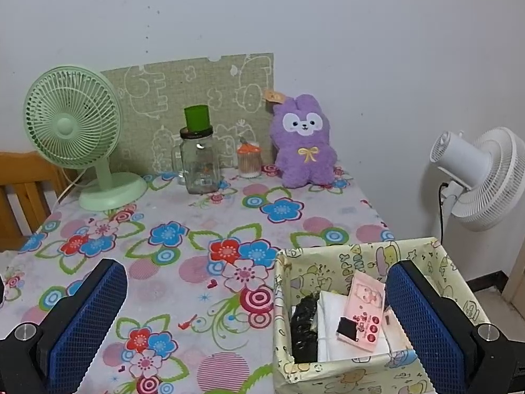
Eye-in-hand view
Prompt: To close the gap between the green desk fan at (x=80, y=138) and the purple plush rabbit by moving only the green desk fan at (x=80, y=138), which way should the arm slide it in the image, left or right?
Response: Right

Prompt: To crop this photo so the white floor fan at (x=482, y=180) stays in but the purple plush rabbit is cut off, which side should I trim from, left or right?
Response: Left

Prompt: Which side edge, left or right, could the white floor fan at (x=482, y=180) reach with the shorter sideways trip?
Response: Right

